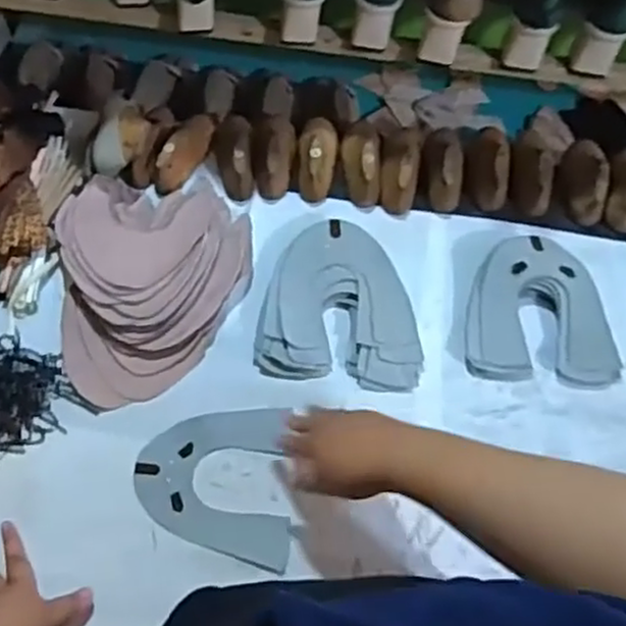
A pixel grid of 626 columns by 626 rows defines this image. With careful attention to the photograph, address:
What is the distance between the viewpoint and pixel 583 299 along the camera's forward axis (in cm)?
87.7

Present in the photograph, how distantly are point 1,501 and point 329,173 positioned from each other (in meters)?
0.561

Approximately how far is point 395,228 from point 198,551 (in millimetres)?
448

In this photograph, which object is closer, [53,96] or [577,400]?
[577,400]

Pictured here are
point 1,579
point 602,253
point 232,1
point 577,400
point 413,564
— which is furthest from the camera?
point 232,1

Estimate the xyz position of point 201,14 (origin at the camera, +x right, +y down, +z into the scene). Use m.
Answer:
(-0.144, -0.378, 0.900)

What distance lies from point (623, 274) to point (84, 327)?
2.081 feet

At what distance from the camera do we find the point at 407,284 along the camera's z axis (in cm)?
87.7

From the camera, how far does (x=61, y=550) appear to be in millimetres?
689

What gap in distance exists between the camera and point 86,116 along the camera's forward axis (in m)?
0.950

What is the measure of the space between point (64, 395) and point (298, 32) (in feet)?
1.761

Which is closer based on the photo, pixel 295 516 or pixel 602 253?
pixel 295 516

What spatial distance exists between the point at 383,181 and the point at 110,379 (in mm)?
427

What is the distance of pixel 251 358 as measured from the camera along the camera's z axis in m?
0.814

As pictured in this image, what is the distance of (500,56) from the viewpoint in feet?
3.150

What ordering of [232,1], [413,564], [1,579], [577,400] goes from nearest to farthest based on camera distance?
[1,579] → [413,564] → [577,400] → [232,1]

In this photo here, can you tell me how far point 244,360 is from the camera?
2.669ft

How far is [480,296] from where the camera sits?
0.876 meters

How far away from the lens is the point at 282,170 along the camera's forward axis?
927mm

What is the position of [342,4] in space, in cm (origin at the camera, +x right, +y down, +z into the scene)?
(3.2, -39.3, 92.9)

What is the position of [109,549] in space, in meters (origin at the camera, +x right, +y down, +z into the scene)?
(-0.202, 0.232, 0.699)

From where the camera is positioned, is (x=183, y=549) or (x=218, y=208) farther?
(x=218, y=208)

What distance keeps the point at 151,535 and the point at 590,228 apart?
646 millimetres
